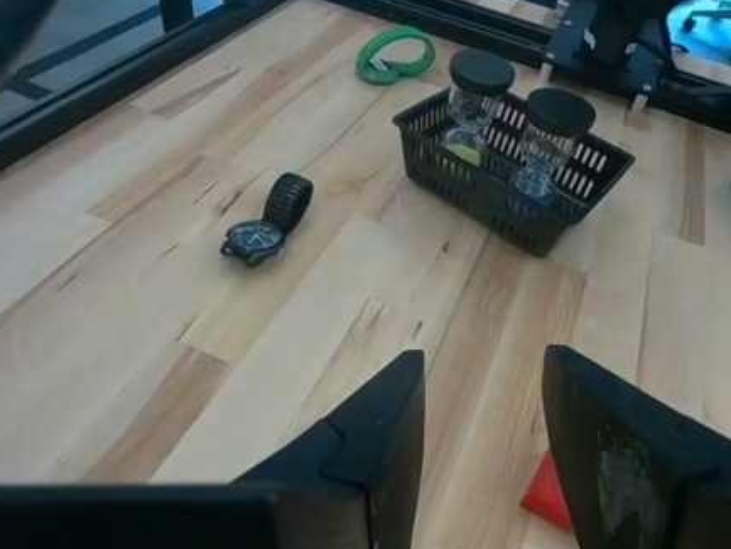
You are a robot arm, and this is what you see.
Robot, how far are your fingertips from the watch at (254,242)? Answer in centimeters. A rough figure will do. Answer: Something like 27 cm.
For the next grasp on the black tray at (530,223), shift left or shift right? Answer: From what I can see, right.
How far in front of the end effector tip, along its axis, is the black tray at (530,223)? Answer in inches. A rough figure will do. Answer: Around 11 in to go.
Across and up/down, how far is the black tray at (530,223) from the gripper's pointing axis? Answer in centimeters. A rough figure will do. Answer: Move 5 cm to the right and 4 cm down.
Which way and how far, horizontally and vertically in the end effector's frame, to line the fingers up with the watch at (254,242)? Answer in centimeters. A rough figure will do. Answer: Aligning the claw with the watch at (254,242) in gripper coordinates takes 13 cm to the left and 4 cm down.
